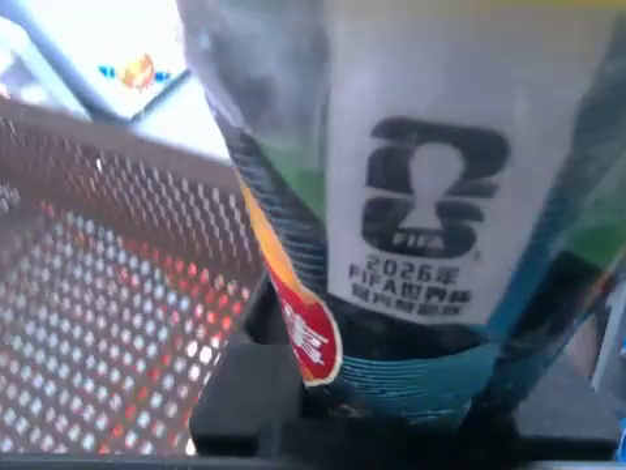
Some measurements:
Prompt: How much farther than point (28, 434) is point (133, 253) from the camera? Give it in cm. Roughly is fine. Just the number.
Response: 6

Prompt: Tell me the distance from the viewpoint to point (226, 263). Give it in cm. Roughly is fine. Just the number.
Response: 29

Prompt: 20 cm — is point (51, 355) closer than that to the camera? Return a boolean.
Response: False

Prompt: How far away from the viewer does point (127, 431) sit? Give it in cm. Roughly is fine. Just the number.
Response: 25

Prompt: Depth difference? point (107, 317) vs. point (149, 410). Give it in cm. Roughly is fine. Just the number.
Response: 4

Prompt: Roughly how far is point (107, 317) from point (28, 434) in the actual scene? Give it in cm. Roughly is fine. Just the number.
Response: 8

